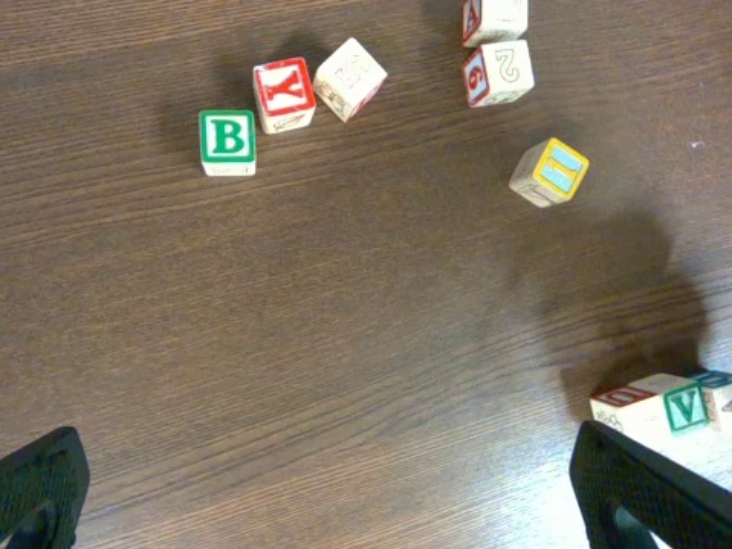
<question>After a vertical flip of this frame, where would the blue-faced cube seen at (550, 170) appear: left or right?</question>
<answer>Right</answer>
<question>Someone faces the lens and wants the red-lettered pale wooden cube seen at (281, 83). Starting from the blue-faced cube seen at (550, 170), which way should they reach, their right or left?</question>
<answer>Right</answer>
<question>With pixel rows counted downward from the top edge, which has the larger row number, the blue-faced cube seen at (550, 170) or the red-lettered pale wooden cube seen at (281, 83)?</question>
<answer>The blue-faced cube</answer>
<question>With scissors working down from the picture's top, which of the blue-faced cube seen at (550, 170) or the red-lettered pale wooden cube seen at (281, 83) do they reach first?</question>
<answer>The red-lettered pale wooden cube</answer>
